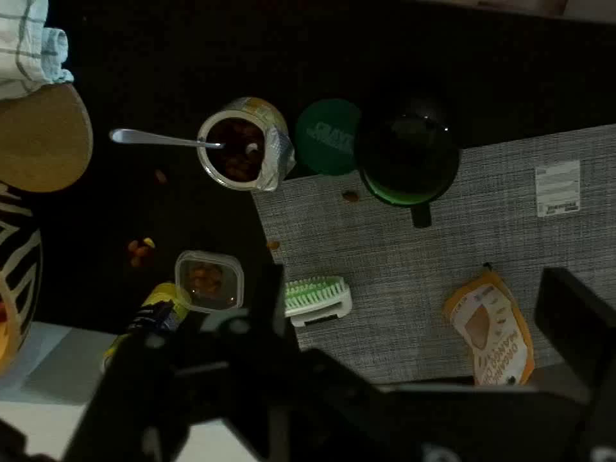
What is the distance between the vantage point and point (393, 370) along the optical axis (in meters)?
0.668

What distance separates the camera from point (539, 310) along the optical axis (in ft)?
0.522

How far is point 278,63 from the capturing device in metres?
0.494

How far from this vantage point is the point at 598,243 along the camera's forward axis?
1.738 feet

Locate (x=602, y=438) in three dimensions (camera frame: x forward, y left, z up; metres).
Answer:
(0.071, -0.045, -0.032)

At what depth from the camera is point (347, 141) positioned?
20.40 inches

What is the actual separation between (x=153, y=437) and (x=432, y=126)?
35.8 cm

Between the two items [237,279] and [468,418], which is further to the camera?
[237,279]

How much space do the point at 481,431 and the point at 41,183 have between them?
647 millimetres

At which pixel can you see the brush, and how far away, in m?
[322,300], 0.591 m

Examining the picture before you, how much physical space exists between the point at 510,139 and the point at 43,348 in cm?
69.0

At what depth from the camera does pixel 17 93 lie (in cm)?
53.4

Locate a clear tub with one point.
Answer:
(209,282)

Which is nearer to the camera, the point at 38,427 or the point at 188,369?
the point at 188,369

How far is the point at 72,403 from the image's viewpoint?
0.621 meters

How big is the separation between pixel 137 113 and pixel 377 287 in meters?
0.360

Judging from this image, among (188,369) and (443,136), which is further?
(443,136)

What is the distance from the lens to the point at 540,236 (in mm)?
538

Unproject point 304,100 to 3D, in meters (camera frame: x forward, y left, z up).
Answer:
(0.508, 0.003, 0.141)
